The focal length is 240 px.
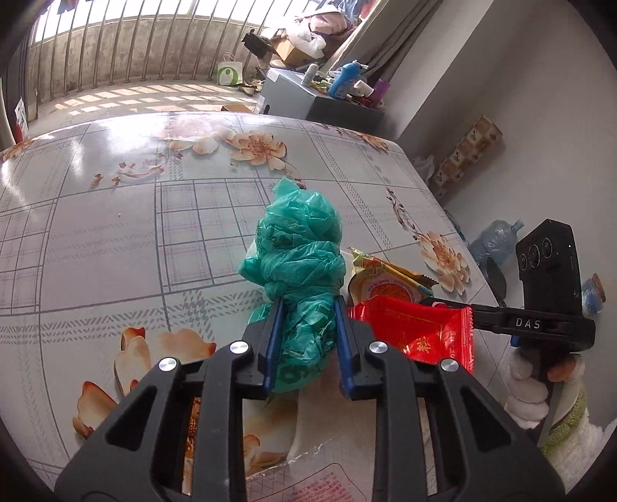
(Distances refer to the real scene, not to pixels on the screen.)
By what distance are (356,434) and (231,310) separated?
0.367 feet

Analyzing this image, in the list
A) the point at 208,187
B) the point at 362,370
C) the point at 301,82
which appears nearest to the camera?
the point at 362,370

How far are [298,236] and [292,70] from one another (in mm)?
1426

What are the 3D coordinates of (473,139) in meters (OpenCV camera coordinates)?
(1.017, -0.660, 1.113)

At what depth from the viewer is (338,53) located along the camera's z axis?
3.292 feet

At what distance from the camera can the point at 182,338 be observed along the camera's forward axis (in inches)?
4.35

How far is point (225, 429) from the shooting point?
0.042 meters

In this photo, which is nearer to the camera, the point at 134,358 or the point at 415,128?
the point at 134,358

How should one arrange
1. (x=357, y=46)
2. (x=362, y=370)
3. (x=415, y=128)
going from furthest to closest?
(x=415, y=128) > (x=357, y=46) > (x=362, y=370)

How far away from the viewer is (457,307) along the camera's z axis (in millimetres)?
159

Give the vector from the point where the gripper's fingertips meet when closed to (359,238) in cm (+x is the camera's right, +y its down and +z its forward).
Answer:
(4.7, -4.1, 9.2)

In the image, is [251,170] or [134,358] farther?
[251,170]

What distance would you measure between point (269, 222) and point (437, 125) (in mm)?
1548

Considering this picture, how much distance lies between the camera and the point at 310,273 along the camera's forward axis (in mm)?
113

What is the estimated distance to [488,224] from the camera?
1339mm

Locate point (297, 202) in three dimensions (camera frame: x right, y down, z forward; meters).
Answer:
(-0.007, -0.023, 0.126)

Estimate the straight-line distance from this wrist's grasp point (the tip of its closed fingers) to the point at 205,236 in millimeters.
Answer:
88

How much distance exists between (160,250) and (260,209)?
0.088 metres

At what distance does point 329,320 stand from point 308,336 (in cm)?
1.3

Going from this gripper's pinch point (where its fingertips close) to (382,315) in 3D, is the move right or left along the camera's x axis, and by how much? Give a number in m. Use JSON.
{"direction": "right", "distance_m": 0.046}

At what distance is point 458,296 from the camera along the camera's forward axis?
0.784 ft

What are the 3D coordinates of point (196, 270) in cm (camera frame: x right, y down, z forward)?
(-7.2, 1.6, 13.8)

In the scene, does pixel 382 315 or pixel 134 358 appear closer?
pixel 134 358

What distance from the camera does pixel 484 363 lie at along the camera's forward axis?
19.2 centimetres

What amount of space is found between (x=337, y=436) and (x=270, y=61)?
1664 mm

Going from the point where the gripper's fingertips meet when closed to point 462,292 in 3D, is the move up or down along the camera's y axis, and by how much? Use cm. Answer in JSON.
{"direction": "down", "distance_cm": 2.4}

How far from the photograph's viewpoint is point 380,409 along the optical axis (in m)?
0.053
